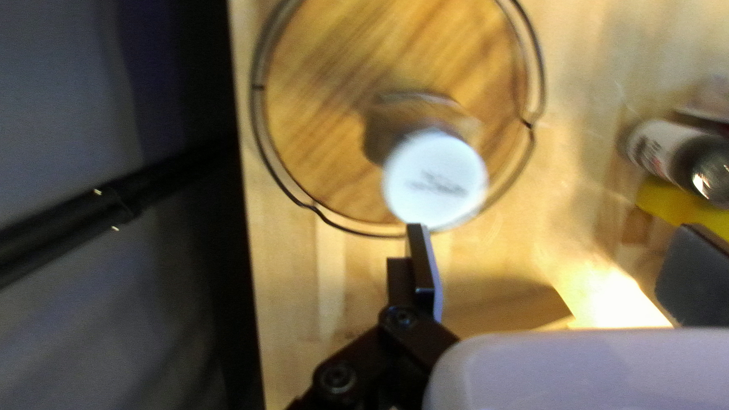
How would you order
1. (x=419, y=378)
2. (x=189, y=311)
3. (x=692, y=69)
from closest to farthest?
(x=419, y=378)
(x=692, y=69)
(x=189, y=311)

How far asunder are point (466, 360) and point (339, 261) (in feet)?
1.269

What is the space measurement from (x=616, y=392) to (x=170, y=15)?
63.9 centimetres

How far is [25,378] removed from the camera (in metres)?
0.372

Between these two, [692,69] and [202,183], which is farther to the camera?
[202,183]

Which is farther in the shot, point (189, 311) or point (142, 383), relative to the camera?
point (189, 311)

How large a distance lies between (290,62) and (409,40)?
0.103 meters

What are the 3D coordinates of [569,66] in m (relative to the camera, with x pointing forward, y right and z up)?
(0.373, 0.183, 0.123)

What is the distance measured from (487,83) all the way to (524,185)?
11.3 centimetres

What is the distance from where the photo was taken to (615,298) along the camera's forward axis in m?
0.452

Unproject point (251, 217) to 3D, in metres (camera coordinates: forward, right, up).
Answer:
(0.446, -0.119, -0.013)

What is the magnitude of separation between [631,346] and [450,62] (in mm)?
317

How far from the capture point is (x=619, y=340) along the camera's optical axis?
0.252 ft

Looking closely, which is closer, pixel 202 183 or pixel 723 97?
pixel 723 97

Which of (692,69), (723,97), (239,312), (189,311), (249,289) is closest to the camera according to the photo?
(723,97)

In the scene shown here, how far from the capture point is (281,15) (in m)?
0.353

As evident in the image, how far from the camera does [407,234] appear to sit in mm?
136

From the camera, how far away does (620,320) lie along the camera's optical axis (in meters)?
0.462

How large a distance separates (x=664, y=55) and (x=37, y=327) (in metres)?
0.607

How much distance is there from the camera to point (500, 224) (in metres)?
0.430

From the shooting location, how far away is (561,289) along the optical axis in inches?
17.81

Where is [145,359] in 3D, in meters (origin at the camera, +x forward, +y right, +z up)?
(0.531, -0.274, -0.194)

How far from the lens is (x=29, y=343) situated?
0.377 metres
